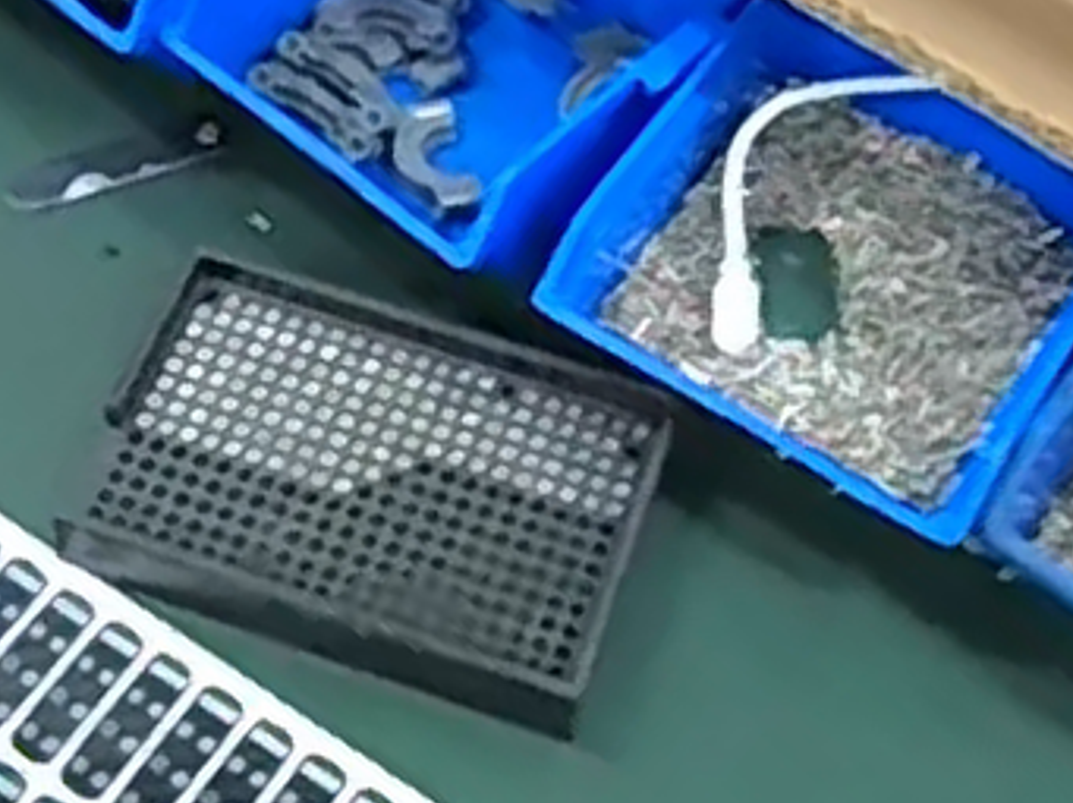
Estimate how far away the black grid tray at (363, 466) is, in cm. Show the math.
Opposite edges: (107, 402), (623, 582)
True size ≈ 13.8 cm
Size in the image = √((623 − 107)² + (582 − 402)²) = 546 px
Focal length ≈ 1880 px
Depth = focal length × true size / size in the image = 1880 × 13.8 / 546 = 47.5 cm
